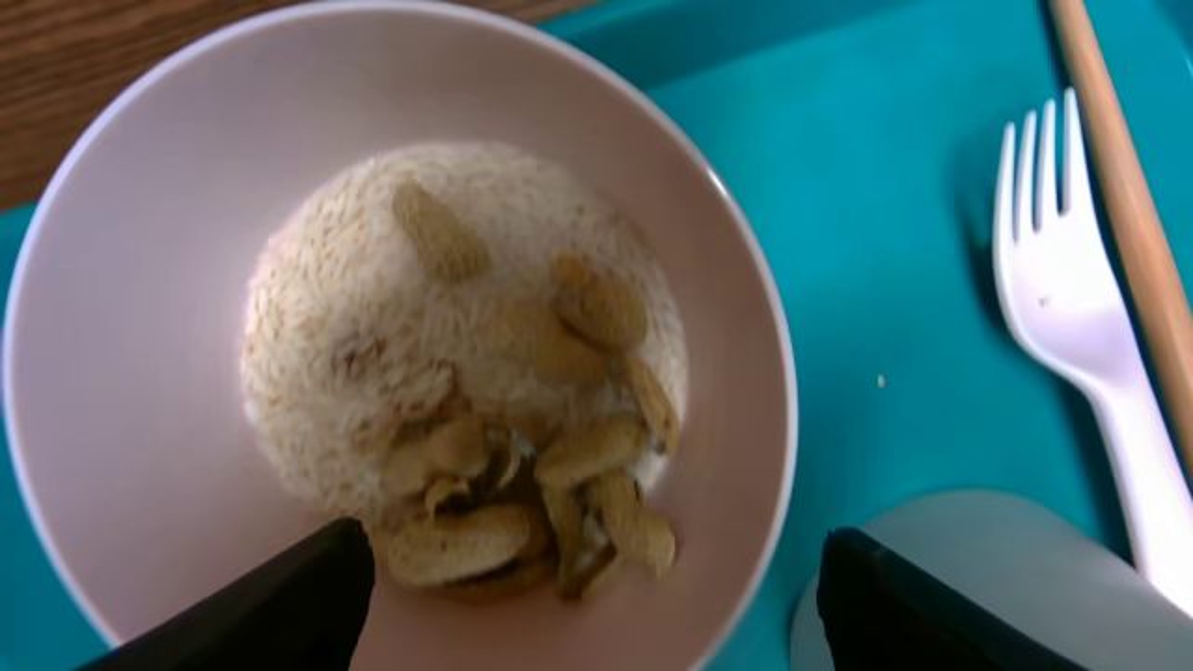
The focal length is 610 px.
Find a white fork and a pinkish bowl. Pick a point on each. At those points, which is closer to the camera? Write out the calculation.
White fork: pixel (1082, 317), depth ≈ 12.3 cm
Pinkish bowl: pixel (131, 336), depth ≈ 10.0 cm
Depths: 10.0 < 12.3
Answer: pinkish bowl
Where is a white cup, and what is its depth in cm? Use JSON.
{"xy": [1007, 588], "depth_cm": 12.2}
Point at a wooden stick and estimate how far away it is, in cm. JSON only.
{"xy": [1128, 207], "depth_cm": 11.8}
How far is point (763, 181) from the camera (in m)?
0.13
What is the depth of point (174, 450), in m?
0.11
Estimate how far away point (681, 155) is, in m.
0.08
